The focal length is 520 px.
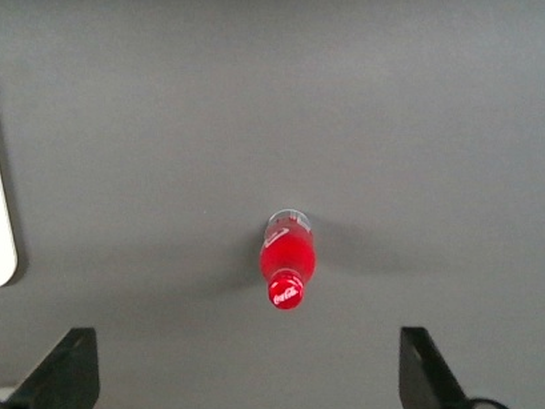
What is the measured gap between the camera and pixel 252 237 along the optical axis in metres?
0.59

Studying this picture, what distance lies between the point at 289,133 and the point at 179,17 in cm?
17.6

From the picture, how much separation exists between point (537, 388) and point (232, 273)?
0.38m

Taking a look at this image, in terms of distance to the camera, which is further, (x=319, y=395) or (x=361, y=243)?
(x=319, y=395)

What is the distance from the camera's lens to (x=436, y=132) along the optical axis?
0.56m

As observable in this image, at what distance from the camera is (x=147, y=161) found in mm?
580

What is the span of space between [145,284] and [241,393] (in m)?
0.17

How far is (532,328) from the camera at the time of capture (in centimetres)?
60.5

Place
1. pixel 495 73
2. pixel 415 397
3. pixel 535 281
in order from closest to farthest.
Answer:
pixel 415 397
pixel 495 73
pixel 535 281

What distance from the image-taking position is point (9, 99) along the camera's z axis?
57.1 centimetres

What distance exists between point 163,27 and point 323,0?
17.7 cm

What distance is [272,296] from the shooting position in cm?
41.8

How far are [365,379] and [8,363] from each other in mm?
428

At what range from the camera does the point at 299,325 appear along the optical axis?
0.61 m

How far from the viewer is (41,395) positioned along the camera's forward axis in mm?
112

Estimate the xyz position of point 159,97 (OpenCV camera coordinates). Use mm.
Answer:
(-126, -119, 565)

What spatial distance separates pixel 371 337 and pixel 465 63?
0.33 m

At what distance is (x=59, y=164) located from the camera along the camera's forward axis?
583 millimetres

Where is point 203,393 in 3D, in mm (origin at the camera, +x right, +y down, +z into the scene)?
(-83, 225, 633)

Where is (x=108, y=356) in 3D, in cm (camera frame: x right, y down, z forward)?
(-19.5, 18.0, 62.7)

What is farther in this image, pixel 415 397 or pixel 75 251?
pixel 75 251

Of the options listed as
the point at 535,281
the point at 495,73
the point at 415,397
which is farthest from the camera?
the point at 535,281
